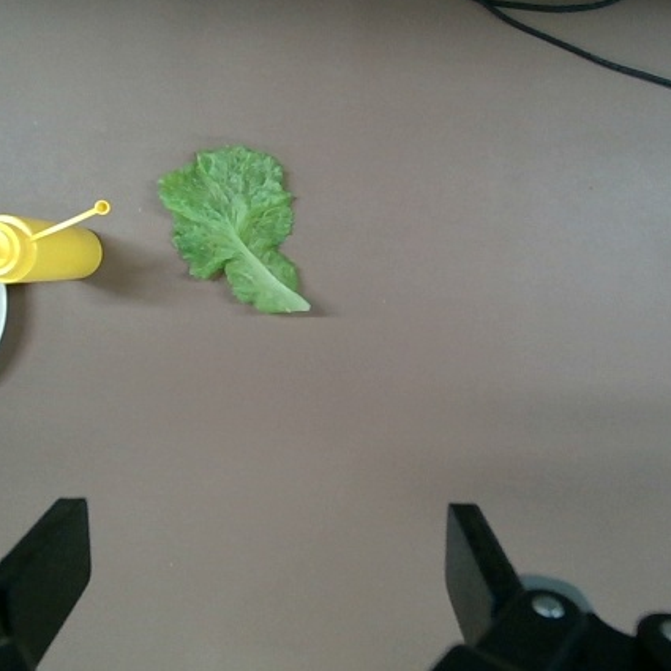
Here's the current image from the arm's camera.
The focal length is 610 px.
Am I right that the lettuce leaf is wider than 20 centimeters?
nope
